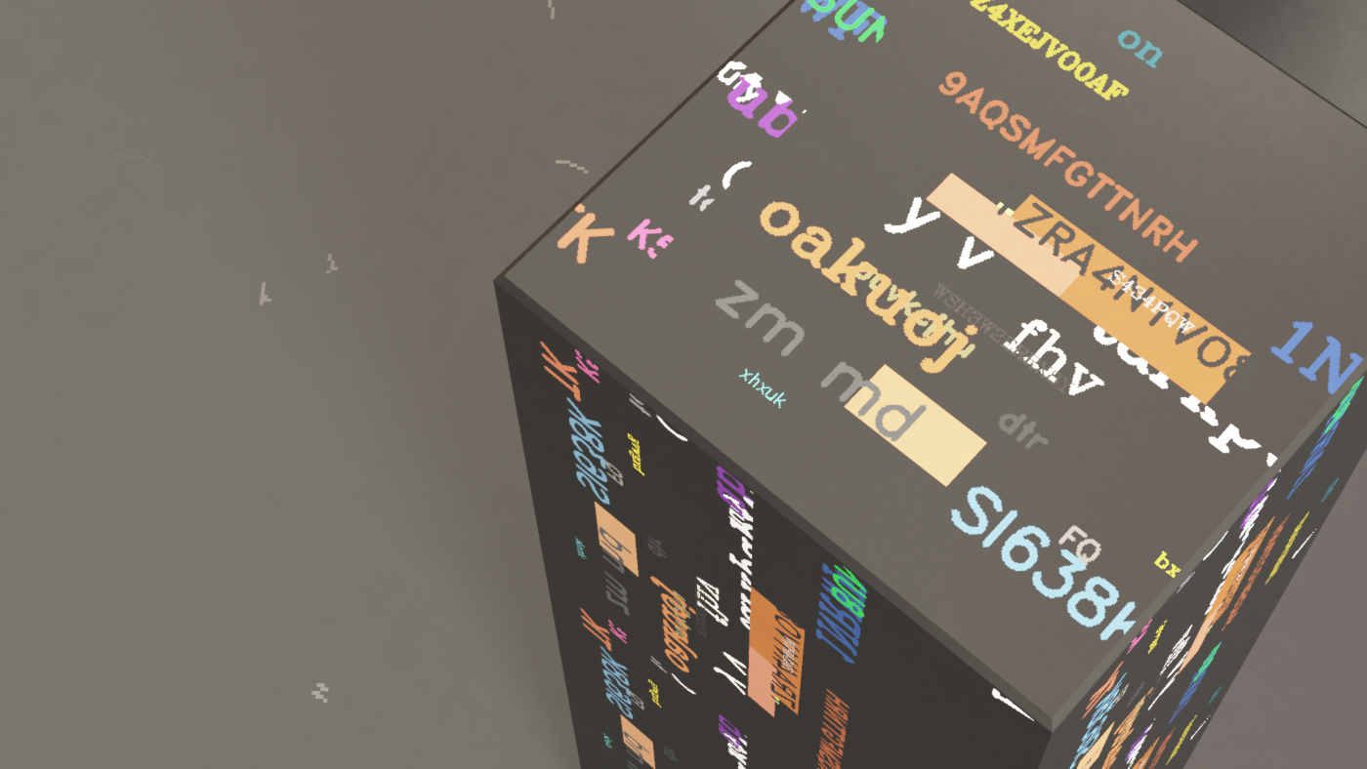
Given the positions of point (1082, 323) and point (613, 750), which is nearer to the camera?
point (1082, 323)

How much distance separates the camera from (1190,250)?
236 mm

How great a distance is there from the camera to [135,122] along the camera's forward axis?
1.577 ft

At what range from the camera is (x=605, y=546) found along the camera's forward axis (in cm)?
27.6

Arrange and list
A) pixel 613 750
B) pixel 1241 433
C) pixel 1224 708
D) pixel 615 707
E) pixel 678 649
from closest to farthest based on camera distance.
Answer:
pixel 1241 433
pixel 678 649
pixel 615 707
pixel 613 750
pixel 1224 708

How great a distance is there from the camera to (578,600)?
0.997 ft

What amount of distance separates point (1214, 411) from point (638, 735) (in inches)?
5.10

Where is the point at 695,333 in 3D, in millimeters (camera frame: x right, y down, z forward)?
(1, -5, 233)

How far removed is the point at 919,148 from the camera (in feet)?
0.792

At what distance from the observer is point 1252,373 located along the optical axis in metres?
0.230

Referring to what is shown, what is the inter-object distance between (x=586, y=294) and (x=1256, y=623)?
0.434 feet

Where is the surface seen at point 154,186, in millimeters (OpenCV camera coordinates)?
(-105, -39, 474)

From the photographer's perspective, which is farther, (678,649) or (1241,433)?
(678,649)

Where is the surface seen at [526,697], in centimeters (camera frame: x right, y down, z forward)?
(-2.8, 5.6, 42.6)

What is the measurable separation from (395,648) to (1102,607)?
0.757ft

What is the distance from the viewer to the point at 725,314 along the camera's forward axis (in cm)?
23.3

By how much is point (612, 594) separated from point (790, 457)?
6.9 cm

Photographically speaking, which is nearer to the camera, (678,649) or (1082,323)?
(1082,323)

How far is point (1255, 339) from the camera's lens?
231 millimetres

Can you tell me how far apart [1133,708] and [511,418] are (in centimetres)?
20.8

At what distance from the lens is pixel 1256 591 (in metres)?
0.292

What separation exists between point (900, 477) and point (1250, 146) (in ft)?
0.169

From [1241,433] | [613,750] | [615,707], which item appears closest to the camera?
[1241,433]
